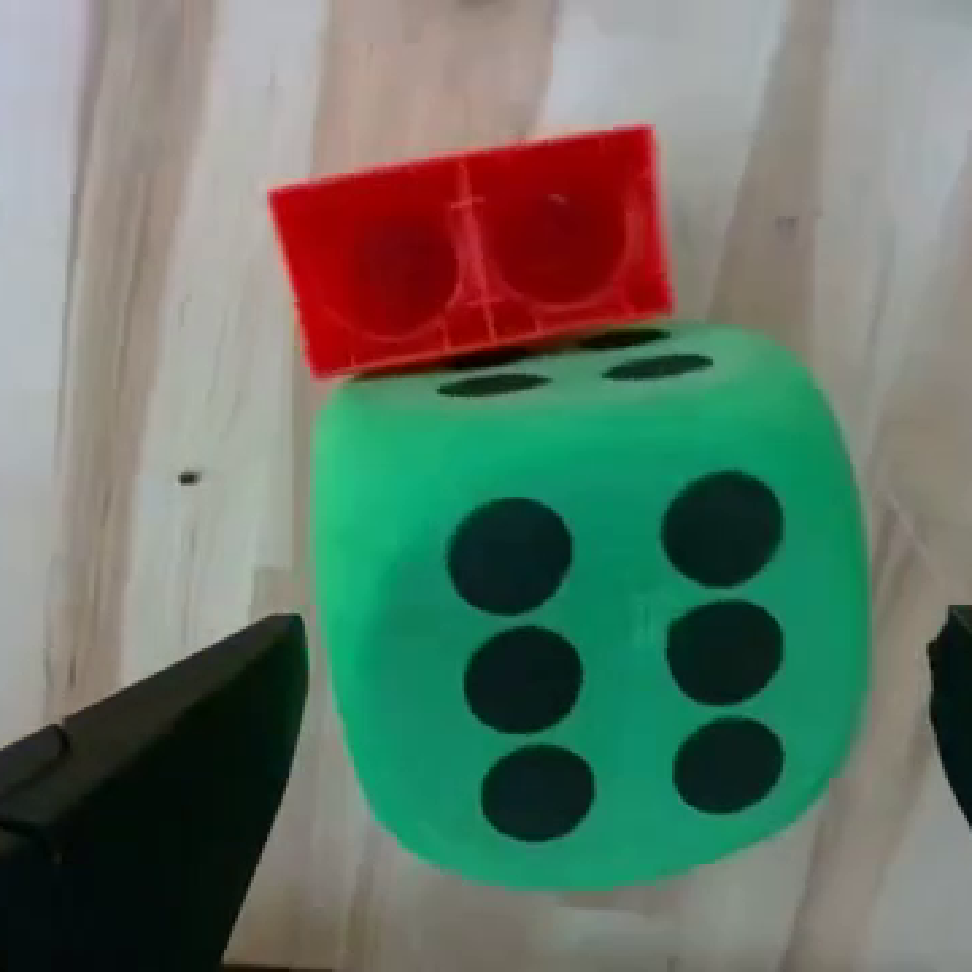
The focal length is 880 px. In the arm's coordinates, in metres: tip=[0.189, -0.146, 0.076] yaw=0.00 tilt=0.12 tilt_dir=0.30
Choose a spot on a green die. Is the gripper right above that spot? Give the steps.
Green die: pixel (581, 627)
Spot straight below the gripper: (614, 646)
Gap right in the picture ≈ -0.004 m
Gap up in the picture ≈ 0.003 m
Picture right, in the arm's axes = (cos(yaw), sin(yaw)) = (cos(0.00), sin(0.00)) = (1.000, 0.000)
Picture up, in the arm's axes = (-sin(yaw), cos(yaw)) = (0.000, 1.000)
Move = gap right * picture right + gap up * picture up = -0.004 * (1.000, 0.000) + 0.003 * (0.000, 1.000) = (-0.004, 0.003) m
Goal = tip + move = (0.189, -0.146) + (-0.004, 0.003) = (0.185, -0.143) m
Length of the move = sqrt((-0.004)^2 + 0.003^2) = 0.005 m
Lined up (within 0.02 m)? 0.005 < 0.02, so yes
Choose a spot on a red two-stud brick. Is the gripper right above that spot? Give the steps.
Red two-stud brick: pixel (468, 244)
Spot straight below the gripper: (614, 646)
Gap right in the picture ≈ -0.015 m
Gap up in the picture ≈ 0.047 m
Picture right, in the arm's axes = (cos(yaw), sin(yaw)) = (cos(0.00), sin(0.00)) = (1.000, 0.000)
Picture up, in the arm's axes = (-sin(yaw), cos(yaw)) = (0.000, 1.000)
Move = gap right * picture right + gap up * picture up = -0.015 * (1.000, 0.000) + 0.047 * (0.000, 1.000) = (-0.015, 0.047) m
Goal = tip + move = (0.189, -0.146) + (-0.015, 0.047) = (0.174, -0.099) m
Length of the move = sqrt((-0.015)^2 + 0.047^2) = 0.049 m
Lined up (within 0.02 m)? 0.049 >= 0.02, so no
